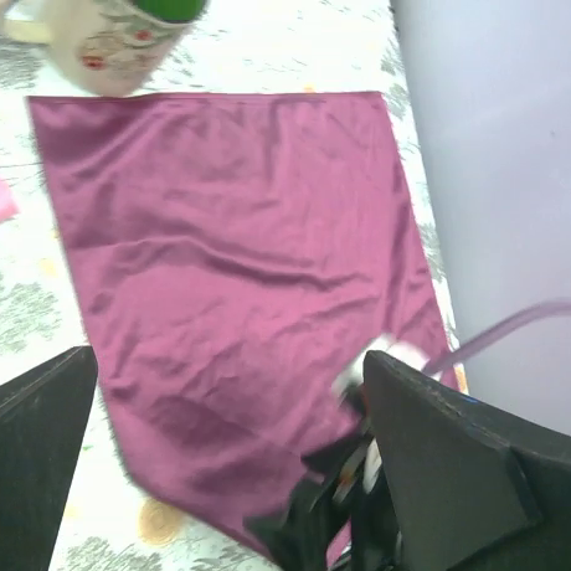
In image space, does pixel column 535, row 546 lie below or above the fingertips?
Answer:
below
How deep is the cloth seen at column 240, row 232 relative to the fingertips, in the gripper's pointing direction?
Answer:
around 281mm
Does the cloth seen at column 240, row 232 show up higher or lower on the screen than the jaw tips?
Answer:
higher
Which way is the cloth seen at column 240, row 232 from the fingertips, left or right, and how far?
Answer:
7mm to the right
